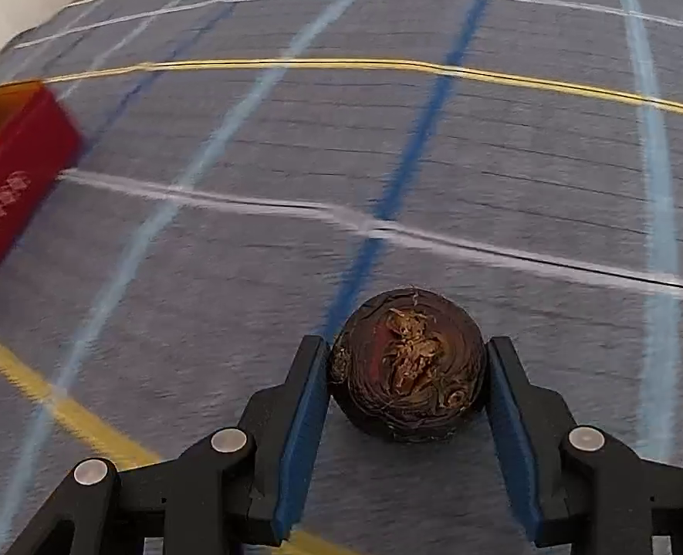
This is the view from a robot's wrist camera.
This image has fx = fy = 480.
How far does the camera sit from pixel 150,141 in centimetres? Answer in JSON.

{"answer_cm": 24.5}

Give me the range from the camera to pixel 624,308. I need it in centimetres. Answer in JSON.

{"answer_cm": 13.2}

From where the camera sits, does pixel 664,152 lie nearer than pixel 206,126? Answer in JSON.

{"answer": true}

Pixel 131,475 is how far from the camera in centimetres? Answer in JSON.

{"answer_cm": 7.5}

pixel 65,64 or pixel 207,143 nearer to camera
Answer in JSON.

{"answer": "pixel 207,143"}

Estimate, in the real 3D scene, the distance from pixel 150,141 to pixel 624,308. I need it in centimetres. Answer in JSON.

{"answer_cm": 24.4}

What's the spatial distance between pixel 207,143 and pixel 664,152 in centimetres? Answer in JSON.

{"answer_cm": 21.7}

